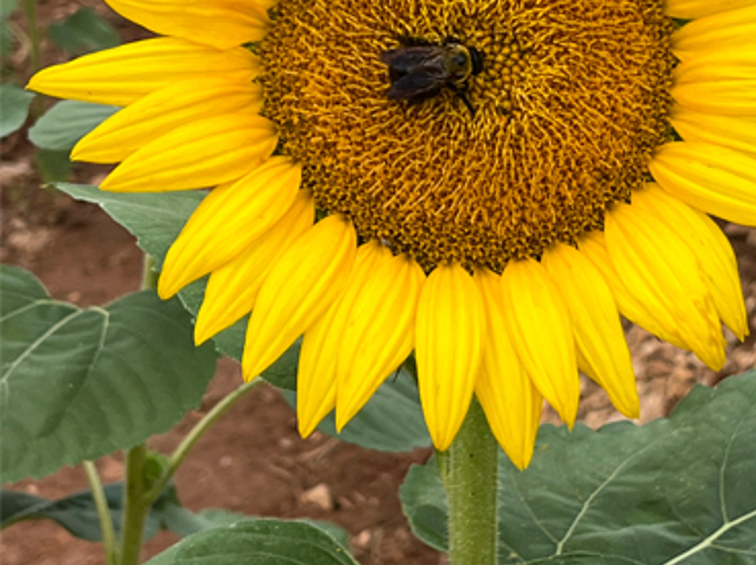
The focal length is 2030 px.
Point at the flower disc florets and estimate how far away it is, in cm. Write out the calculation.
Location: (511, 111)
Edge pixels: (261, 46), (666, 95)
Span in the image = sqrt((666 - 261)^2 + (95 - 46)^2) = 408 px
Physical span: about 8.8 cm
Depth = focal length * physical span / span in the image = 2030 * 8.8 / 408 = 43.8 cm
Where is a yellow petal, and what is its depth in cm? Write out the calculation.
Location: (142, 70)
Edge pixels: (27, 84), (255, 58)
Span in the image = sqrt((255 - 27)^2 + (84 - 58)^2) = 229 px
Physical span: about 4.8 cm
Depth = focal length * physical span / span in the image = 2030 * 4.8 / 229 = 42.6 cm
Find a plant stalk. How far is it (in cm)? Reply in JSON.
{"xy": [472, 500], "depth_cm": 46.8}
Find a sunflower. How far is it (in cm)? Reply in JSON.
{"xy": [468, 70], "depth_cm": 42.9}
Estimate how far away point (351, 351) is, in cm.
42.8
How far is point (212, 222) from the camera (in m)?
0.431
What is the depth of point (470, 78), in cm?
43.6
